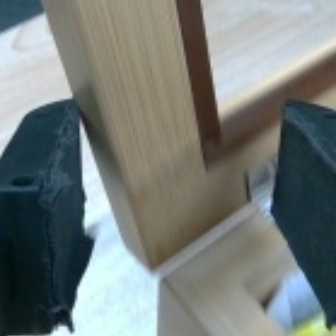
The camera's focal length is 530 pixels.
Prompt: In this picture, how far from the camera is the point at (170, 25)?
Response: 88 mm

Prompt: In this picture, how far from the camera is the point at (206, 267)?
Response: 110 mm

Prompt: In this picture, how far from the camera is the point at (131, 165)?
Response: 96 mm

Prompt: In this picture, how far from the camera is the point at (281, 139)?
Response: 108 mm

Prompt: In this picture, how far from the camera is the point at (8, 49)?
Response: 255 mm

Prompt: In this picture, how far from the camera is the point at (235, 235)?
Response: 114 mm

